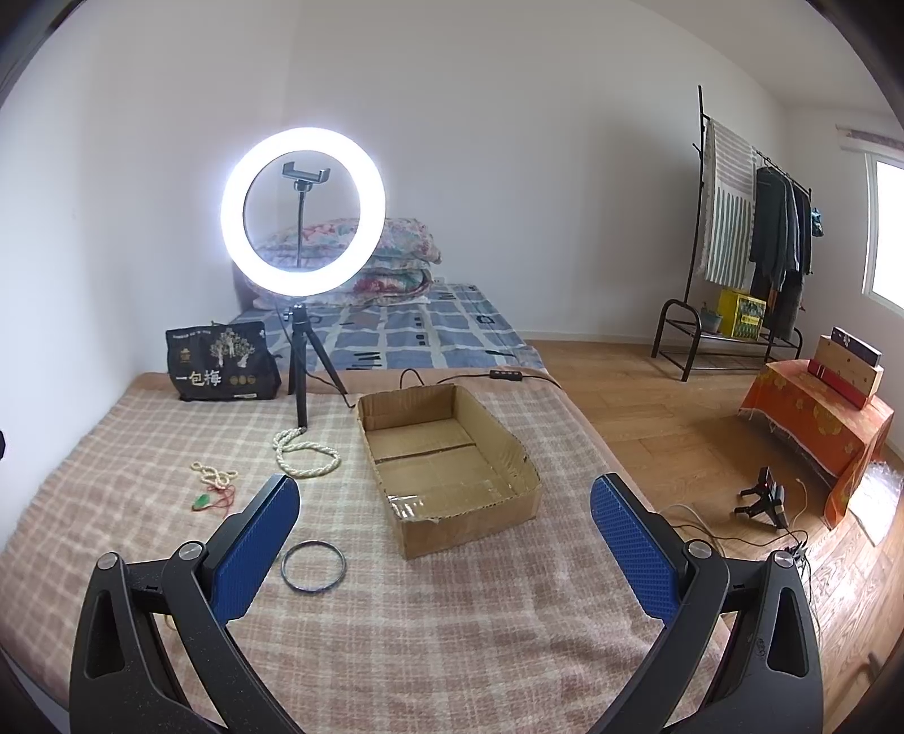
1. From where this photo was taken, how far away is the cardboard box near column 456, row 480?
440 mm
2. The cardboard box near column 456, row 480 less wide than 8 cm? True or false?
False
